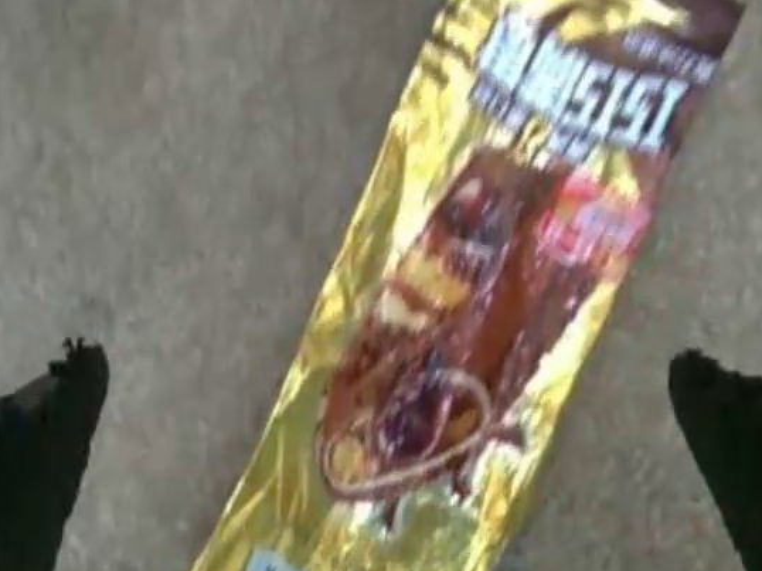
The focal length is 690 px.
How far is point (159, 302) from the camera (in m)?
0.201
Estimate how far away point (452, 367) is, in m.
0.181
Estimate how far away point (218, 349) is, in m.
0.198
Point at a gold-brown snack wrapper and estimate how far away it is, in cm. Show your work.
Pixel: (448, 345)
Edges: (317, 301), (560, 411)
Span in pixels = √((560 - 317)² + (411 - 301)²) = 267 px
True span ≈ 6.8 cm
Distance = focal length × true span / span in pixels = 690 × 6.8 / 267 = 17.6 cm
